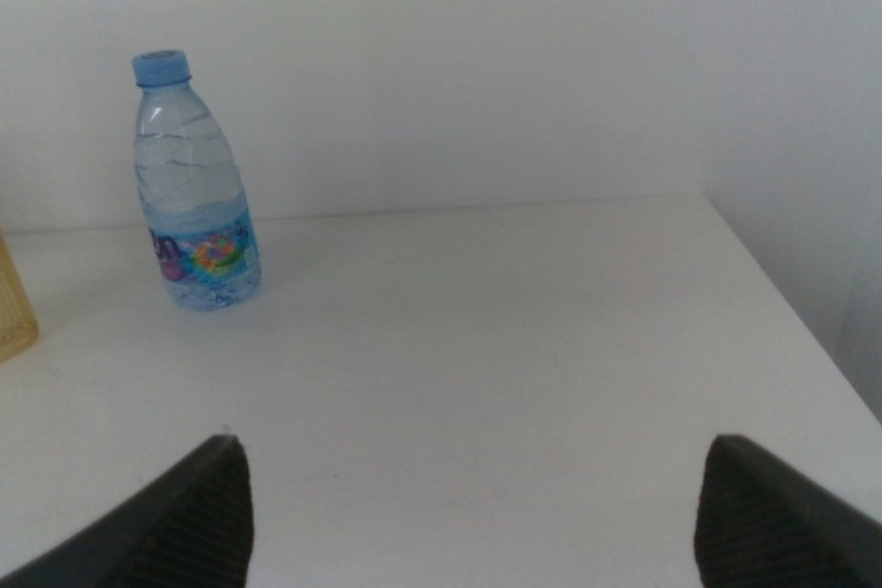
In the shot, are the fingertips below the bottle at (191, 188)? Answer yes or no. yes
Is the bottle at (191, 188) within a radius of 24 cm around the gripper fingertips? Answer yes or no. no
